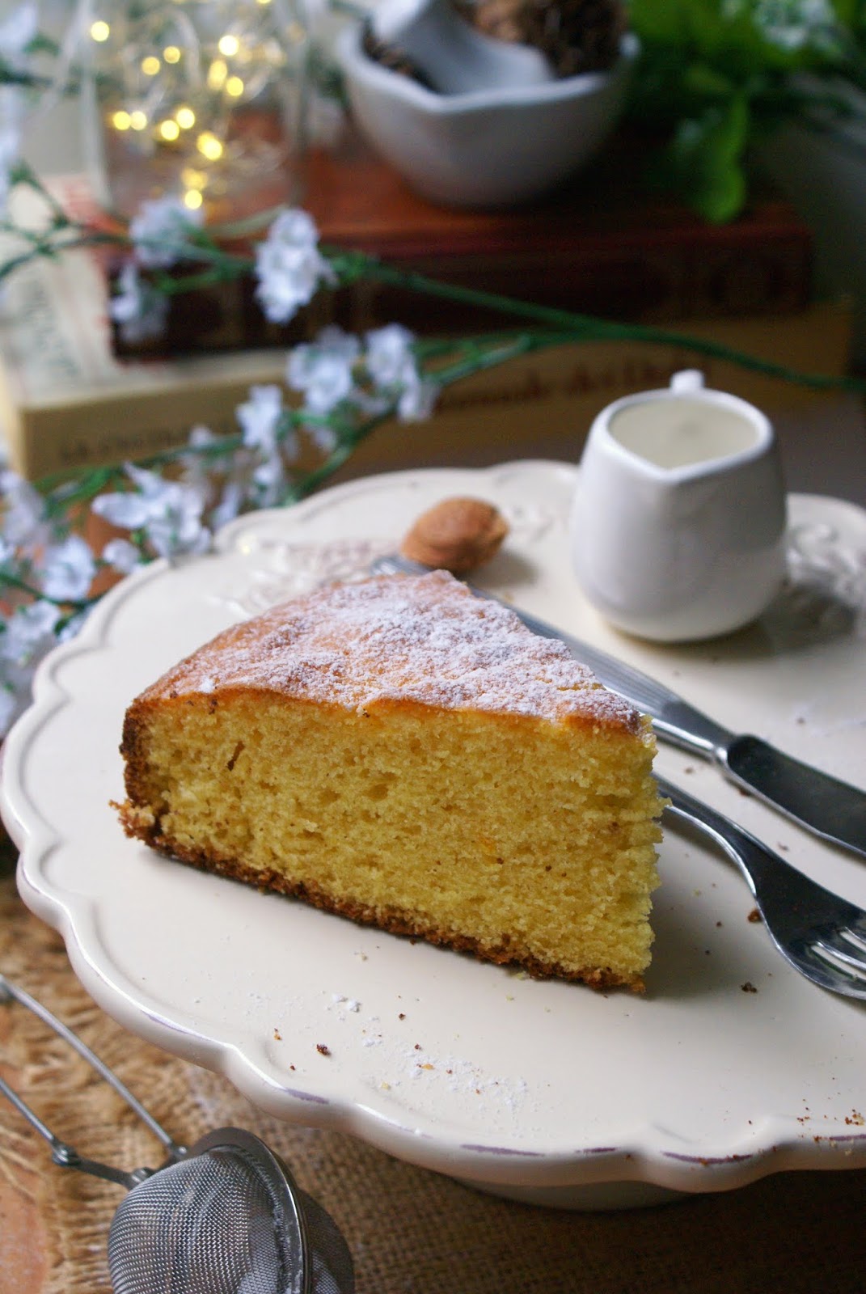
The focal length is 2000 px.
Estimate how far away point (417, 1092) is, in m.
0.42
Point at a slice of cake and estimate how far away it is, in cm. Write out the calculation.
Position in the image: (408, 774)
Edges: (144, 692), (652, 852)
Span in pixels = sqrt((652 - 144)^2 + (852 - 692)^2) = 533 px
Real span: about 12.4 cm
Distance from the camera = focal length * real span / span in pixels = 2000 * 12.4 / 533 = 46.5 cm
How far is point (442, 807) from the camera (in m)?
0.46
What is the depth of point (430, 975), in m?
0.46
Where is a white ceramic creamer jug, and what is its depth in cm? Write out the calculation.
Position in the image: (680, 511)
Edges: (674, 640), (685, 372)
Span in pixels = sqrt((685 - 674)^2 + (640 - 372)^2) = 268 px
Real span: about 7.2 cm
Distance from the camera = focal length * real span / span in pixels = 2000 * 7.2 / 268 = 53.7 cm
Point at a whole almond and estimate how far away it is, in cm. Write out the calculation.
Position in the image: (456, 534)
Edges: (400, 550), (506, 522)
Span in pixels = sqrt((506 - 400)^2 + (550 - 522)^2) = 110 px
Real span: about 3.1 cm
Distance from the camera = focal length * real span / span in pixels = 2000 * 3.1 / 110 = 56.4 cm
